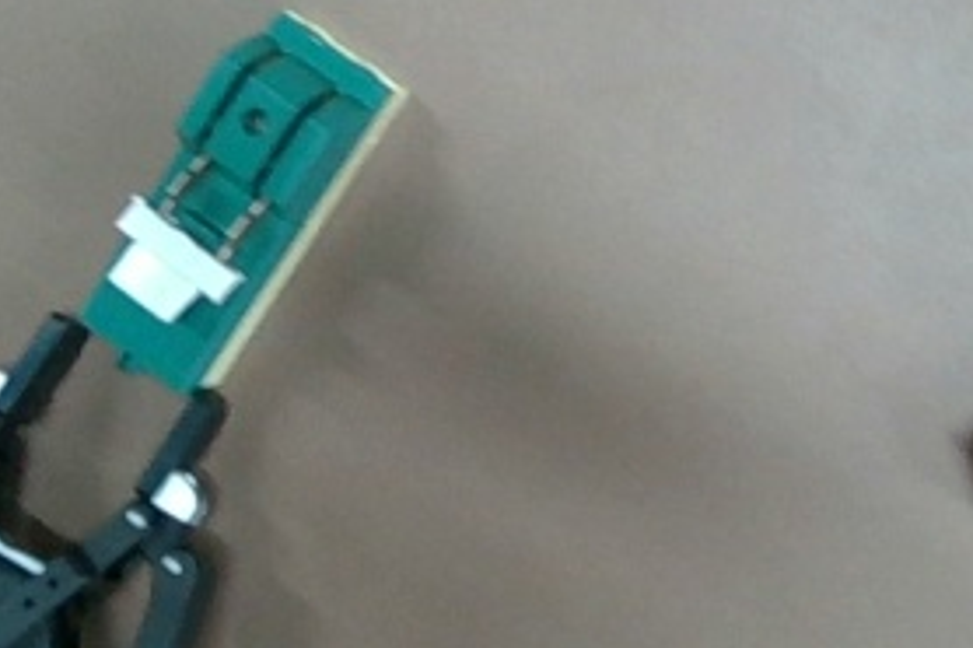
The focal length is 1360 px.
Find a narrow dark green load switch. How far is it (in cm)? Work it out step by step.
Location: (281, 124)
Endpoints: (123, 365), (336, 44)
Size in pixels = sqrt((336 - 123)^2 + (365 - 44)^2) = 385 px
Actual size: about 12.3 cm
Distance = focal length * actual size / size in pixels = 1360 * 12.3 / 385 = 43.4 cm
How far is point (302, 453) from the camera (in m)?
0.457
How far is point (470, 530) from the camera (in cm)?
45.2
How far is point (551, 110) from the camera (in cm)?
43.8
